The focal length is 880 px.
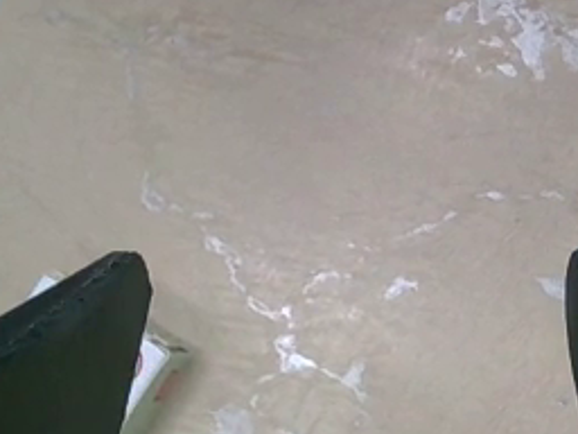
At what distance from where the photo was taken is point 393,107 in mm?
355

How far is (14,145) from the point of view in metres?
0.38

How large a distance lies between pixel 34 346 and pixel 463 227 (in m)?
0.25

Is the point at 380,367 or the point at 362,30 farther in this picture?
the point at 362,30

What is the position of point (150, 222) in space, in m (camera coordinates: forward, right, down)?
(0.366, -0.055, 0.001)

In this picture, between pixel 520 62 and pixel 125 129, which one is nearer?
pixel 520 62

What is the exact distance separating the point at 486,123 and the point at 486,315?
3.00 inches

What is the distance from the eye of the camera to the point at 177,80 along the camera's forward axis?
37.5 cm

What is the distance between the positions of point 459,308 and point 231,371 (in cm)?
9.0

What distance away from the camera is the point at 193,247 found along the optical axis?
361mm

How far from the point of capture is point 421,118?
352mm

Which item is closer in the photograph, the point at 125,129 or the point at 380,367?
the point at 380,367

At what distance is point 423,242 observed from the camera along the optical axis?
1.126 ft

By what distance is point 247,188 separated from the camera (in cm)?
36.1

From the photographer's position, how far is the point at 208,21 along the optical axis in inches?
14.86

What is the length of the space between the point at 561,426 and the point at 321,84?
0.534ft

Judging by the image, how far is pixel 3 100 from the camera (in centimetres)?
38.8

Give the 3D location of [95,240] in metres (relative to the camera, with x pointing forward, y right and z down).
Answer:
(0.369, -0.076, 0.009)

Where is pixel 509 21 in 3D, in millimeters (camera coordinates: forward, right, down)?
(353, 91, -81)

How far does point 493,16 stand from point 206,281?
0.16m

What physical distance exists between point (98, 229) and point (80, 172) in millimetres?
26
